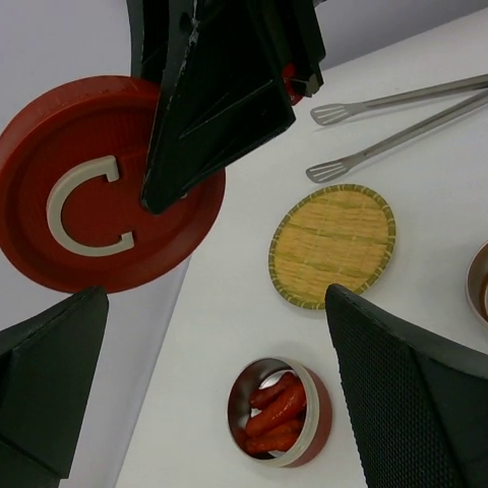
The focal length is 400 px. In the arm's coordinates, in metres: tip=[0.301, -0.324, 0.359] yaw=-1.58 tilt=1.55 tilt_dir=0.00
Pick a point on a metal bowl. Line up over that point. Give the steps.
Metal bowl: pixel (264, 371)
Spot straight below the gripper: (481, 445)
Error right in the picture ≈ -0.189 m
Error up in the picture ≈ 0.103 m
Picture right, in the arm's axes = (cos(yaw), sin(yaw)) = (cos(-1.58), sin(-1.58)) = (-0.009, -1.000)
Picture up, in the arm's axes = (-sin(yaw), cos(yaw)) = (1.000, -0.009)
Move = error right × picture right + error up × picture up = -0.189 × (-0.009, -1.000) + 0.103 × (1.000, -0.009) = (0.105, 0.188) m
New position = tip + move = (0.301, -0.324) + (0.105, 0.188) = (0.406, -0.136) m
Length of the move = √(0.105² + 0.188²) = 0.215 m
Lined up before moving (within 0.02 m)? 0.215 ≥ 0.02, so no
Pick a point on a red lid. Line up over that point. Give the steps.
Red lid: pixel (70, 223)
Spot straight below the gripper: (481, 445)
Error right in the picture ≈ -0.054 m
Error up in the picture ≈ 0.045 m
Picture right, in the arm's axes = (cos(yaw), sin(yaw)) = (cos(-1.58), sin(-1.58)) = (-0.009, -1.000)
Picture up, in the arm's axes = (-sin(yaw), cos(yaw)) = (1.000, -0.009)
Move = error right × picture right + error up × picture up = -0.054 × (-0.009, -1.000) + 0.045 × (1.000, -0.009) = (0.045, 0.054) m
New position = tip + move = (0.301, -0.324) + (0.045, 0.054) = (0.346, -0.270) m
Length of the move = √(0.045² + 0.054²) = 0.070 m
Lined up before moving (within 0.02 m)? 0.070 ≥ 0.02, so no
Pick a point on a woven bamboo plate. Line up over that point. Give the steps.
Woven bamboo plate: pixel (334, 238)
Spot straight below the gripper: (481, 445)
Error right in the picture ≈ -0.072 m
Error up in the picture ≈ 0.256 m
Picture right, in the arm's axes = (cos(yaw), sin(yaw)) = (cos(-1.58), sin(-1.58)) = (-0.009, -1.000)
Picture up, in the arm's axes = (-sin(yaw), cos(yaw)) = (1.000, -0.009)
Move = error right × picture right + error up × picture up = -0.072 × (-0.009, -1.000) + 0.256 × (1.000, -0.009) = (0.257, 0.070) m
New position = tip + move = (0.301, -0.324) + (0.257, 0.070) = (0.558, -0.254) m
Length of the move = √(0.257² + 0.070²) = 0.266 m
Lined up before moving (within 0.02 m)? 0.266 ≥ 0.02, so no
